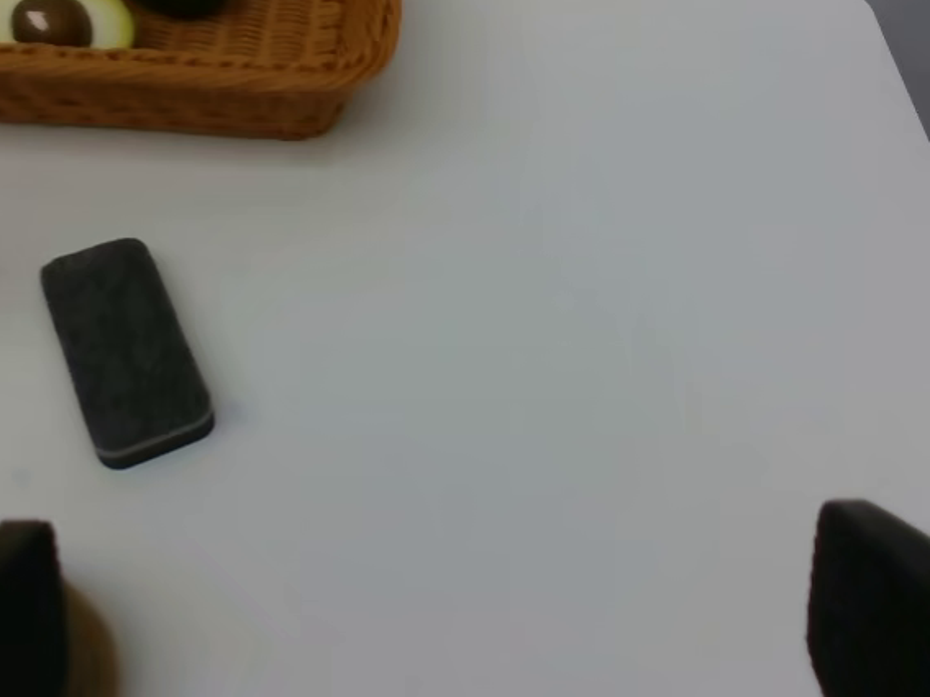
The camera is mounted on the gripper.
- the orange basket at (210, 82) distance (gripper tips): 38.7 cm.
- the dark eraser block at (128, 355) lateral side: Left.
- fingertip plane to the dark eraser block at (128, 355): 28.7 cm.
